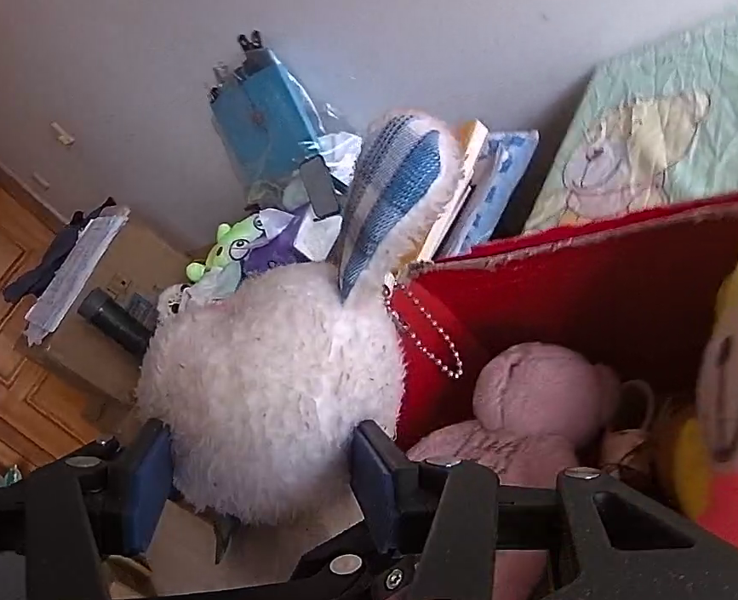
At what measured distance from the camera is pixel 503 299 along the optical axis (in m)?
0.321

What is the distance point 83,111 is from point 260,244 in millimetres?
794

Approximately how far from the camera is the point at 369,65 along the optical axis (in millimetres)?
821

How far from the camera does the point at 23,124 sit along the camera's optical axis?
1670 millimetres

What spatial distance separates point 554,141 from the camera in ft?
2.495

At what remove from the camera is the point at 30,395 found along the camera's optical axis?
226.1cm

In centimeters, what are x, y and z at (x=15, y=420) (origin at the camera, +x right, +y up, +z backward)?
(-138.9, -49.6, -222.0)

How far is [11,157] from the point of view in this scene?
2019mm

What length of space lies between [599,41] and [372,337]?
603 millimetres

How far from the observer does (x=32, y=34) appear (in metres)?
1.183

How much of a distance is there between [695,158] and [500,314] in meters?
0.229

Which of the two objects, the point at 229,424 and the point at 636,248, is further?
the point at 636,248

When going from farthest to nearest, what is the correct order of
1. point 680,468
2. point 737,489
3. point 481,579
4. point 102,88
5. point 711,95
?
1. point 102,88
2. point 711,95
3. point 680,468
4. point 737,489
5. point 481,579

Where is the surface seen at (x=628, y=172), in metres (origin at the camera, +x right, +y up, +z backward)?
(0.211, 0.099, -0.473)

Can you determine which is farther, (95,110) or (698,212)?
(95,110)

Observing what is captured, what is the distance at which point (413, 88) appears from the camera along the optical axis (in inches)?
32.09

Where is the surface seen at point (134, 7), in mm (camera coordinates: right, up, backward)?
(-384, 501, -944)

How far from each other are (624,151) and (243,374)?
466mm

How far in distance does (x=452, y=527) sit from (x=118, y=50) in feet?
4.031

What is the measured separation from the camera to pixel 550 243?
278 millimetres

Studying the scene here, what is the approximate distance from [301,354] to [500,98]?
0.700 metres

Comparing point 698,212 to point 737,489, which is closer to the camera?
point 737,489

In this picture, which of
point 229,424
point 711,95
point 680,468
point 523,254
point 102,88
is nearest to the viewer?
point 229,424
